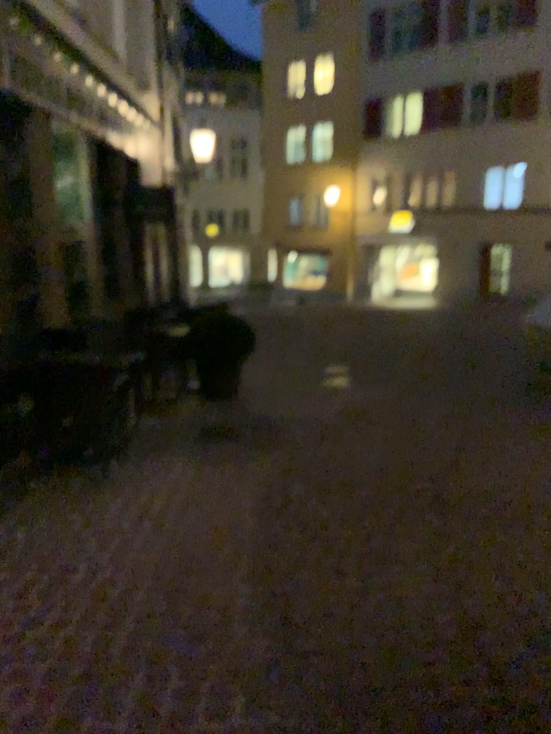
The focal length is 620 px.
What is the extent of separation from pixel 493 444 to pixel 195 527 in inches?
72.1

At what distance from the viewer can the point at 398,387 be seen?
4992 millimetres

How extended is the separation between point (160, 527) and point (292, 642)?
4.11 ft

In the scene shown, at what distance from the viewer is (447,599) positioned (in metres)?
2.38

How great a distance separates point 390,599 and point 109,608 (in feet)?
3.63

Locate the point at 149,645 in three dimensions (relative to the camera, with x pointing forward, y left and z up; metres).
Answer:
(2.20, 0.44, -1.01)

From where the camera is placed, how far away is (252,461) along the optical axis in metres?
3.96

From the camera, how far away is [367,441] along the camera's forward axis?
13.2ft

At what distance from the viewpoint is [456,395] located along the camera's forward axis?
184 inches

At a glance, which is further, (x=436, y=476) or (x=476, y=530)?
(x=436, y=476)

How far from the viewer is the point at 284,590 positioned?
253 centimetres

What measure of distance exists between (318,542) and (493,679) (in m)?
1.11

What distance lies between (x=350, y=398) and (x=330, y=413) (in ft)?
1.05

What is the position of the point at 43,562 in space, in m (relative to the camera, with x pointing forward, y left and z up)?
(2.81, 1.05, -0.92)

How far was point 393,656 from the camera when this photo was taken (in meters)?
2.09

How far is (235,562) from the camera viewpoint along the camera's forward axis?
282 cm

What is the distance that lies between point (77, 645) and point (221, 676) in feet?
1.80

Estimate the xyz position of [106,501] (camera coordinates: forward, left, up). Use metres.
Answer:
(3.66, 0.99, -0.84)

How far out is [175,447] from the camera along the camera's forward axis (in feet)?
13.9
